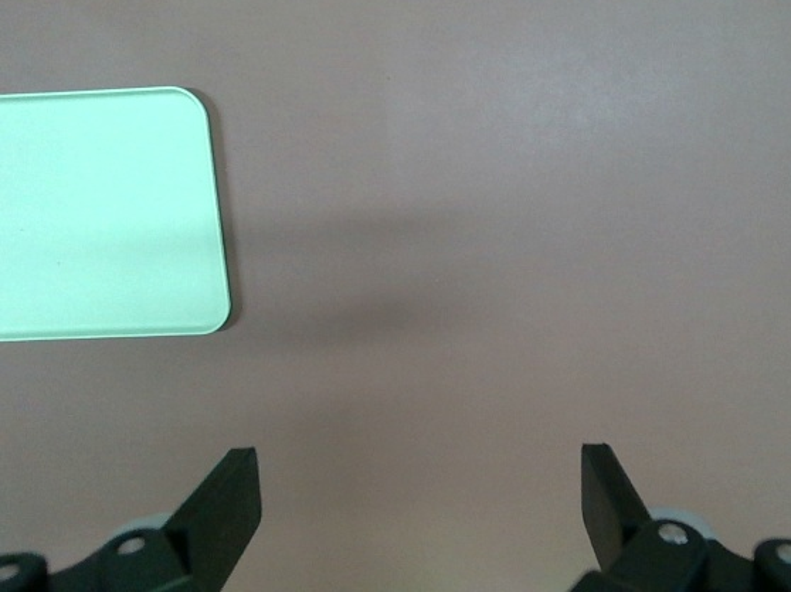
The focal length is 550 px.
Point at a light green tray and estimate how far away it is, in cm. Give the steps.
Location: (111, 241)
Edges: (106, 91), (115, 336)
Span in the image = sqrt((115 - 106)^2 + (336 - 91)^2) = 245 px
Actual span: about 26.7 cm
Distance from the camera = focal length * actual span / span in the image = 550 * 26.7 / 245 = 59.9 cm
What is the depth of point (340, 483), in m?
0.644
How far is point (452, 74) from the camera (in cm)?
55.8
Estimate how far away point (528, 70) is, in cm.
55.4
